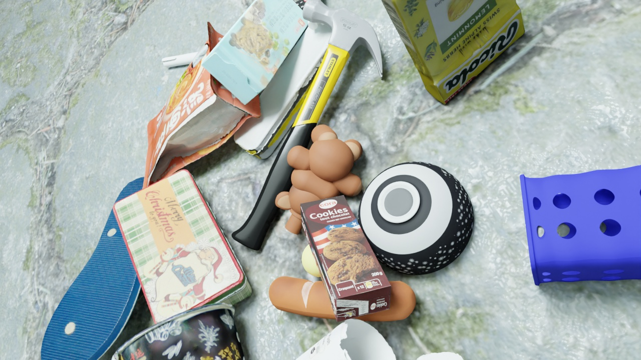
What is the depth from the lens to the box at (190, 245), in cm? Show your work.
Edge pixels: (176, 171), (230, 304)
Actual size across the view ≈ 18.2 cm
Size in pixels = √((230 - 176)² + (304 - 171)²) = 144 px
Focal length ≈ 460 px
Depth = focal length × actual size / size in pixels = 460 × 18.2 / 144 = 58.1 cm
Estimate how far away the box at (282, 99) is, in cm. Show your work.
Edge pixels: (329, 26), (248, 153)
Actual size across the view ≈ 20.5 cm
Size in pixels = √((329 - 248)² + (153 - 26)²) = 151 px
Depth = focal length × actual size / size in pixels = 460 × 20.5 / 151 = 62.5 cm
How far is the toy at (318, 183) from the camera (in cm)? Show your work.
Edge pixels: (357, 141), (288, 231)
Actual size across the view ≈ 13.4 cm
Size in pixels = √((357 - 288)² + (231 - 141)²) = 113 px
Depth = focal length × actual size / size in pixels = 460 × 13.4 / 113 = 54.5 cm
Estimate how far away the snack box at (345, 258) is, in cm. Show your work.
Edge pixels: (326, 198), (367, 314)
Actual size across the view ≈ 12.6 cm
Size in pixels = √((367 - 326)² + (314 - 198)²) = 123 px
Depth = focal length × actual size / size in pixels = 460 × 12.6 / 123 = 47.1 cm
